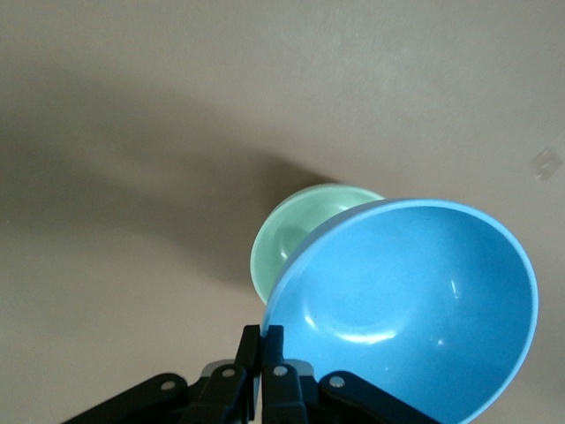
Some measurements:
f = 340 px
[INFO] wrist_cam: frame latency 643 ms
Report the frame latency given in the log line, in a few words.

643 ms

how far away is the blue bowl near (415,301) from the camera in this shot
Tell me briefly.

19.3cm from the camera.

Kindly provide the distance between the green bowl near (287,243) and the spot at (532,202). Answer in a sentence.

That's roughly 24.8cm.

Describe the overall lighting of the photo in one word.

Dim

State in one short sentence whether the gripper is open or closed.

The gripper is closed.

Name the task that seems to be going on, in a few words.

Moving or stacking bowls

